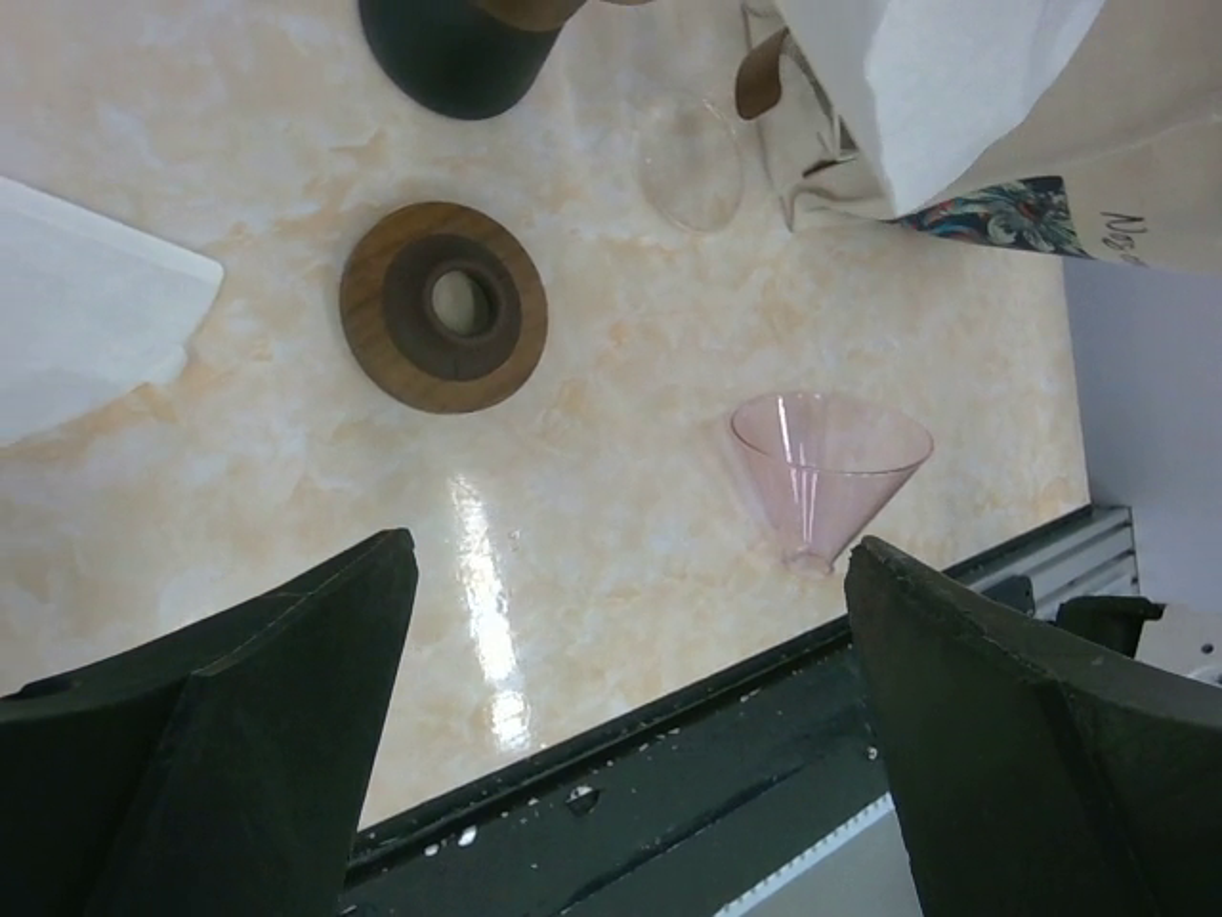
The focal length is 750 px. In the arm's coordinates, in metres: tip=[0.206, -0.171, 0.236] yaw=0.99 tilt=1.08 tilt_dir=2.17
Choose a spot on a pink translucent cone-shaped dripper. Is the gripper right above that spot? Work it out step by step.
Pink translucent cone-shaped dripper: at (875, 447)
Where the gripper would land: (347, 539)
Offset right in the picture ≈ 0.367 m
Offset up in the picture ≈ 0.060 m
Picture right, in the arm's axes = (cos(yaw), sin(yaw)) = (cos(0.99), sin(0.99)) = (0.549, 0.836)
Picture up, in the arm's axes = (-sin(yaw), cos(yaw)) = (-0.836, 0.549)
Move = offset right * picture right + offset up * picture up = 0.367 * (0.549, 0.836) + 0.060 * (-0.836, 0.549) = (0.151, 0.340) m
Target = tip + move = (0.206, -0.171) + (0.151, 0.340) = (0.357, 0.169) m
Length of the move = sqrt(0.151^2 + 0.340^2) = 0.372 m
Lined up (within 0.02 m)? 0.372 >= 0.02, so no
